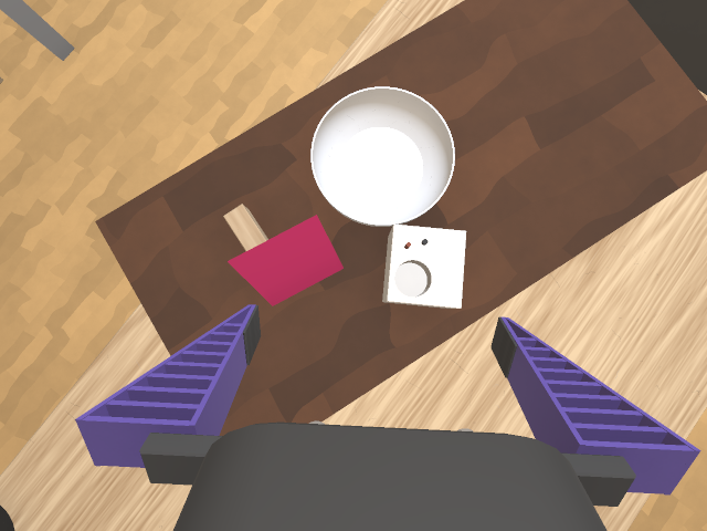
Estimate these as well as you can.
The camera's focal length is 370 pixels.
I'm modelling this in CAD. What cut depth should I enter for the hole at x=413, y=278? 2 centimetres
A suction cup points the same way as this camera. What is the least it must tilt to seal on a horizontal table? 6 degrees
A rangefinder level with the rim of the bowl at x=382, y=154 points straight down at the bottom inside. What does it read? 4 centimetres
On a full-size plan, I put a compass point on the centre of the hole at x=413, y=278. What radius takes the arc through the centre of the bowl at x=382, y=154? 13 centimetres
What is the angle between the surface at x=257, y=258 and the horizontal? 63 degrees
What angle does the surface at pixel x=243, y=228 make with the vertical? 90 degrees
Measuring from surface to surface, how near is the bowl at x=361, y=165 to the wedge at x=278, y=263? 2 centimetres
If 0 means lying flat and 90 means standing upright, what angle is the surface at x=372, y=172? 0 degrees
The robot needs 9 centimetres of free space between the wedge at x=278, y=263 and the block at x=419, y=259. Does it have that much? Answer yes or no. no
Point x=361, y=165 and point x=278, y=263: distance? 15 centimetres
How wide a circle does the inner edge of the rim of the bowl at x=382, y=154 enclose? 15 centimetres
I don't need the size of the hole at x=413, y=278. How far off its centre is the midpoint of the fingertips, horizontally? 6 centimetres
